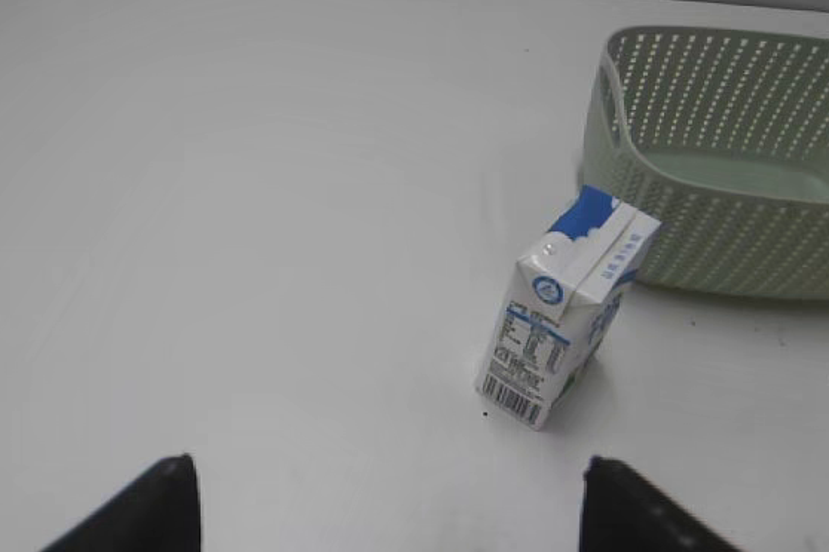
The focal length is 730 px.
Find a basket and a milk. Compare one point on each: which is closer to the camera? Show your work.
Basket: pixel (733, 248), depth ≈ 38.7 cm
Milk: pixel (568, 309), depth ≈ 29.9 cm
Comparison: 29.9 < 38.7
Closer to the camera: milk
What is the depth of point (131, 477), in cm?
35.1
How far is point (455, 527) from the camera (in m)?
0.340
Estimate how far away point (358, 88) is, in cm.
54.8
